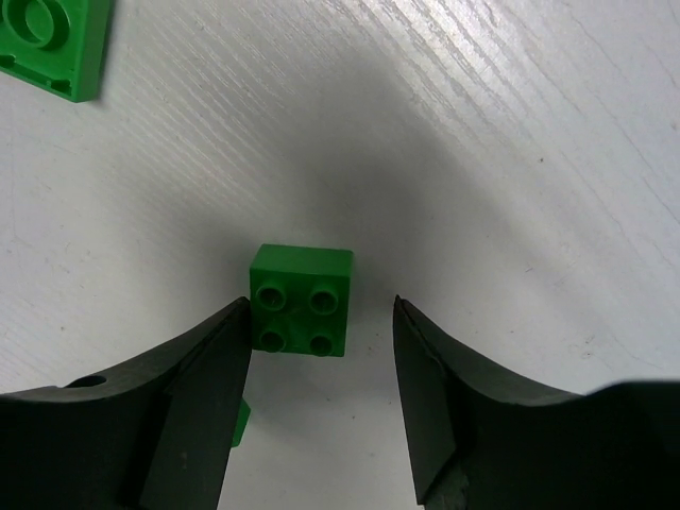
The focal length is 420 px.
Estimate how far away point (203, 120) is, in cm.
12.8
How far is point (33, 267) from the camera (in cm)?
15.4
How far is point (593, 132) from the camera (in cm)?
12.3
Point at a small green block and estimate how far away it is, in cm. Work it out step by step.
Pixel: (299, 284)
Edges: (295, 351), (302, 247)
Span in the image = sqrt((302 - 295)^2 + (351 - 247)^2) = 104 px
Real span ≈ 3.5 cm
Depth = focal length * real span / span in the image = 420 * 3.5 / 104 = 14.1 cm
